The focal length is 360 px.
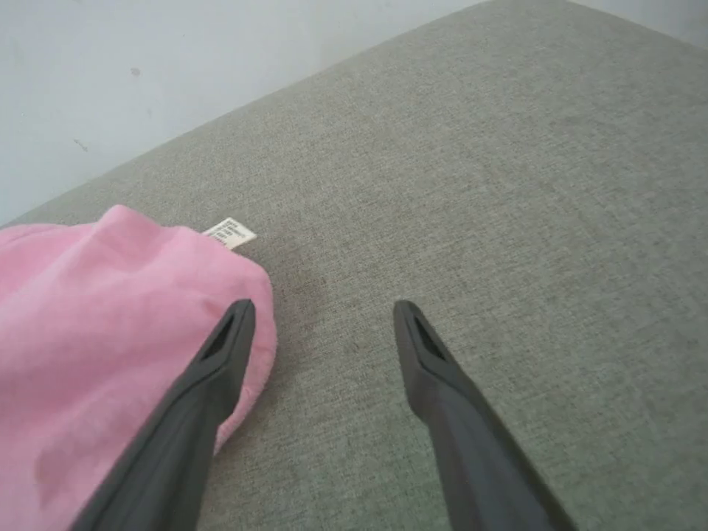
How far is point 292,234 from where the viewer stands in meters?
0.20

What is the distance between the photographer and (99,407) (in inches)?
4.64

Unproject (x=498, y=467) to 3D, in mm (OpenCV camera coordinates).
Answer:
(24, 34, 63)

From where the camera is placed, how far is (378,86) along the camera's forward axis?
0.944 ft

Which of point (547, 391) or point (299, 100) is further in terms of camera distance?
point (299, 100)

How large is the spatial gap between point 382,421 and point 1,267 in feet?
0.55

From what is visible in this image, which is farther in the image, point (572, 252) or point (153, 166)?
point (153, 166)

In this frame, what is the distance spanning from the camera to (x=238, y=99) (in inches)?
18.57

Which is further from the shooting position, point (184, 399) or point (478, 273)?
point (478, 273)

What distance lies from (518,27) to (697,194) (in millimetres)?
212

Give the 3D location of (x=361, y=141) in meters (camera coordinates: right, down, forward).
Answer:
(0.004, -0.083, 0.245)

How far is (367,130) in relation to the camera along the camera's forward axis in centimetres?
25.1

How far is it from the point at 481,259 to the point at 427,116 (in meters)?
0.12

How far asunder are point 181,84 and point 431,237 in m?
0.42

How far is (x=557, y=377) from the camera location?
0.14m

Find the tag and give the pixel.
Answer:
[230, 234]

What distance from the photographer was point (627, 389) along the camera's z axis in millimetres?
130

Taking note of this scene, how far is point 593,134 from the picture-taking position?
202 mm
